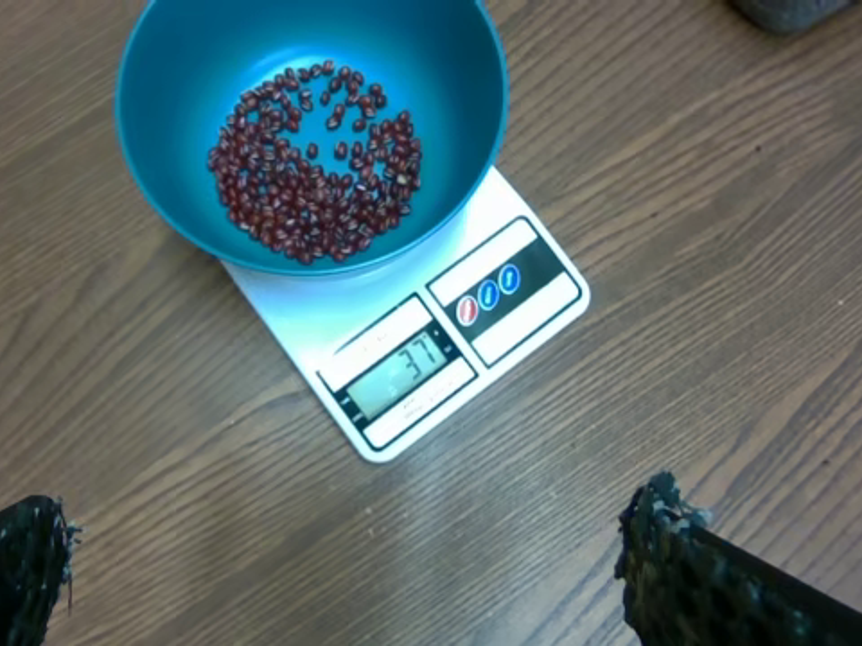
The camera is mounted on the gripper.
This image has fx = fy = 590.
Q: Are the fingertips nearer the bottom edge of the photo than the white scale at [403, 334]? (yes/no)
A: Yes
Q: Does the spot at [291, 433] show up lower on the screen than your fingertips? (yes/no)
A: No
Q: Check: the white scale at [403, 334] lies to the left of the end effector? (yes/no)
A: No
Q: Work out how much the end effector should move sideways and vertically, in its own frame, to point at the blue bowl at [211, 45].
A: Left by 0.070 m and up by 0.069 m
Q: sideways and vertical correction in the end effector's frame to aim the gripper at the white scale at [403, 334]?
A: Right by 0.028 m and down by 0.068 m
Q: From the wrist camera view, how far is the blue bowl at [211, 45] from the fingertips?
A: 0.269 m
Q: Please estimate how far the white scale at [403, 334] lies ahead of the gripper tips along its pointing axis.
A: 0.203 m
